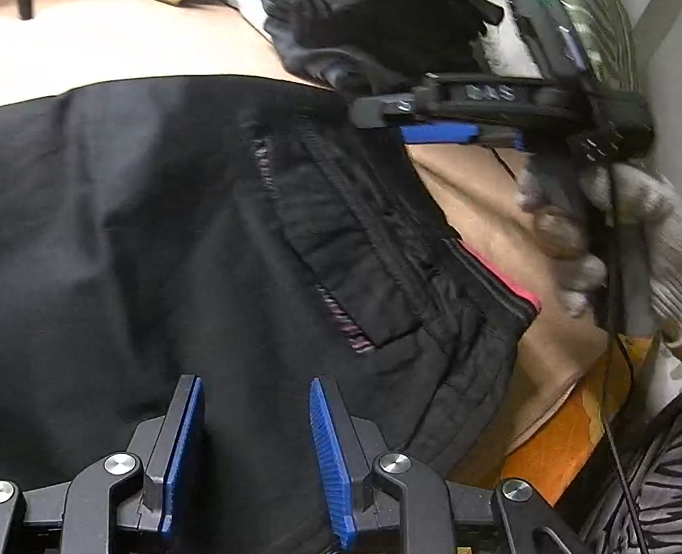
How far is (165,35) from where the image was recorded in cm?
26.2

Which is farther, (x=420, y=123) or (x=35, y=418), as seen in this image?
(x=420, y=123)

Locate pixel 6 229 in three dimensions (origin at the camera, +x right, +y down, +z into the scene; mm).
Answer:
(-105, -16, 98)

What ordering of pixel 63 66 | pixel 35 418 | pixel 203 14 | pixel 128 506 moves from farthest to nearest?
1. pixel 203 14
2. pixel 63 66
3. pixel 35 418
4. pixel 128 506

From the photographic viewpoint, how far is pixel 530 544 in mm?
53

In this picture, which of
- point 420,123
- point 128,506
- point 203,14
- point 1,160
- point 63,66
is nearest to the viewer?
point 128,506

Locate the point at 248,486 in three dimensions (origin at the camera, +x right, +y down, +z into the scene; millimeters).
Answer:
(-23, 57, 99)

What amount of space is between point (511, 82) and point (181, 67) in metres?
0.21

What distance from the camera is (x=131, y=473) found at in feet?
0.21

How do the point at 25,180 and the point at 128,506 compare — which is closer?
the point at 128,506

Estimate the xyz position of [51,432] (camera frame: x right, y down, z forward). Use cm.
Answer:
(-7.5, 4.3, 8.3)

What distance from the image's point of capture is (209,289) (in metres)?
0.13

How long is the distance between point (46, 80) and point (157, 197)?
15.9 cm

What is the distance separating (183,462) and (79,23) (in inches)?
13.62

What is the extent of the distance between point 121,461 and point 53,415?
0.129ft

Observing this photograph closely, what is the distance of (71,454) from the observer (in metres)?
0.08

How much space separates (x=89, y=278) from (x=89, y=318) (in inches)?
0.48

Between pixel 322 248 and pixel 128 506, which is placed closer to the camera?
pixel 128 506

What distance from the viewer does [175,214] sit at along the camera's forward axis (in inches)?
5.04

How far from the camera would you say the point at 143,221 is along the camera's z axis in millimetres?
120

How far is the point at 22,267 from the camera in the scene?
96 millimetres

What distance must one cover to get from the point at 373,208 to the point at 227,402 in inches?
3.92

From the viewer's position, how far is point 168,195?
12.8 centimetres
